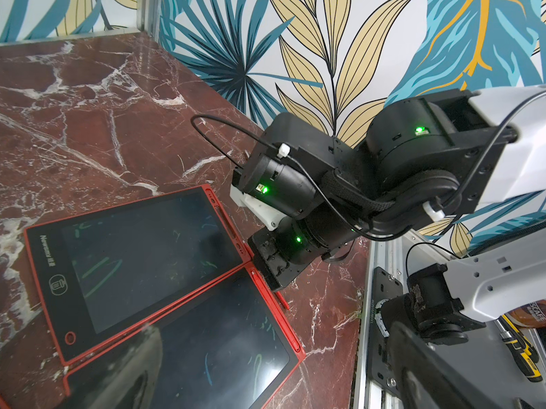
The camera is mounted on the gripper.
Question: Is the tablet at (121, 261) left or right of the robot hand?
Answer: Left, no doubt.

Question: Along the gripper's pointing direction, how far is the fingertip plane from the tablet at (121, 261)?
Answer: Roughly 6.0 in.

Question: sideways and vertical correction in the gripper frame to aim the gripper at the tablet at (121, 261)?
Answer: It's 7.1 in left and 3.7 in down in the gripper's frame.

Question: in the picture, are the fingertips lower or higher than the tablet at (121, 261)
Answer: The fingertips are lower in the picture.

